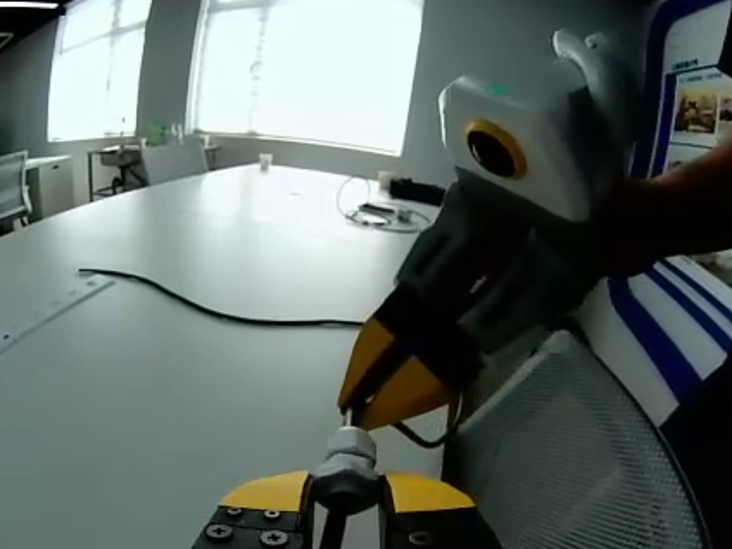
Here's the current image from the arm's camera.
range to the spot at (522, 176)	12.9 centimetres
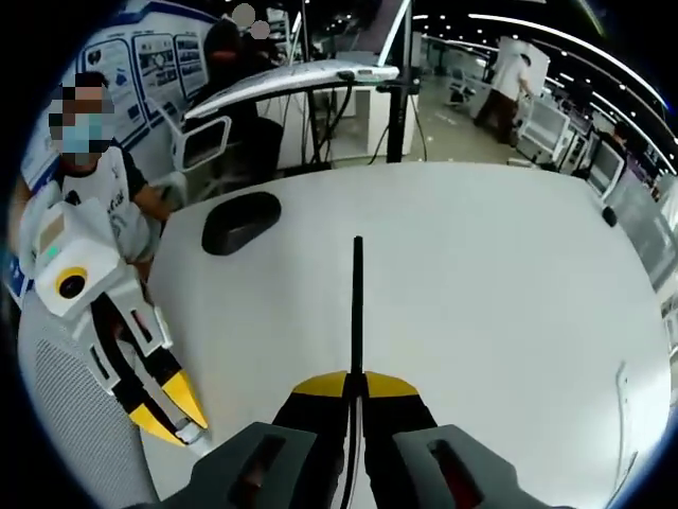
range to the spot at (224, 93)	18.7 centimetres
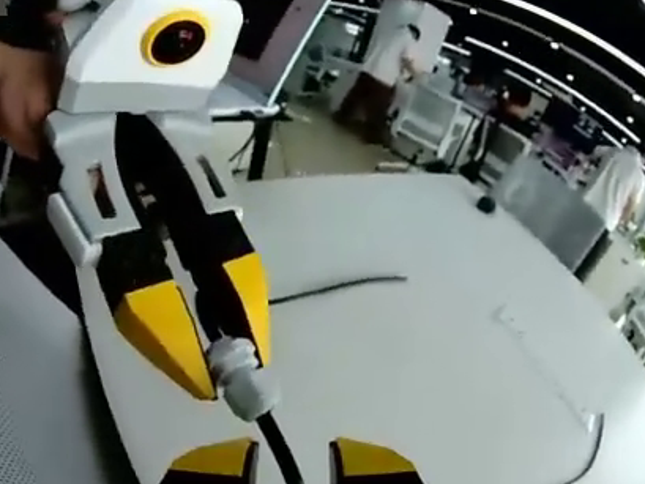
range to the spot at (324, 251)	50.5 centimetres
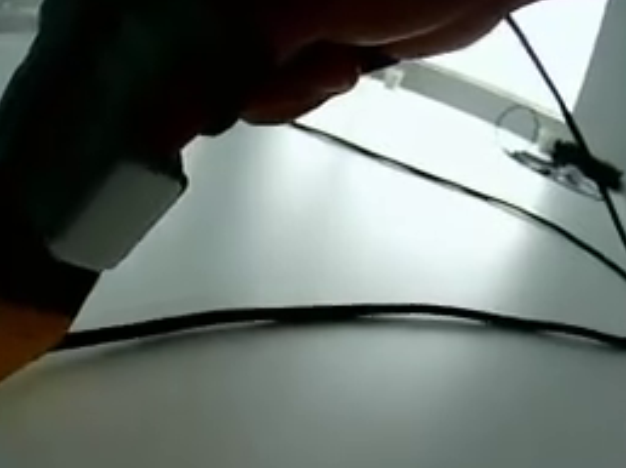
range to the spot at (418, 367)	22.5 centimetres
